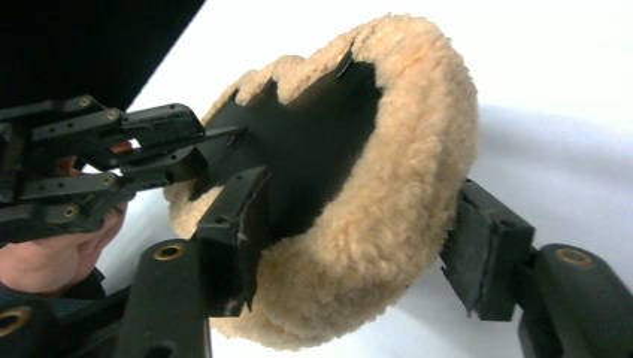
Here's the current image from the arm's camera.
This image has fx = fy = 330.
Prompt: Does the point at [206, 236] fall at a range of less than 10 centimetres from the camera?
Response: yes

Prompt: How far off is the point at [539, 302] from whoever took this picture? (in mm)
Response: Roughly 62 millimetres.

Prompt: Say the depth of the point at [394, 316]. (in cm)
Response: About 18.0 centimetres.

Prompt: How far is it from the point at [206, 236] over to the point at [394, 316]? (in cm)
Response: Estimated: 14.4 centimetres.

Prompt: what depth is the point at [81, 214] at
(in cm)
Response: That's 16.8 centimetres.

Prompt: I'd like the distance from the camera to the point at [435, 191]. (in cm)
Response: I'd say 8.8 centimetres.

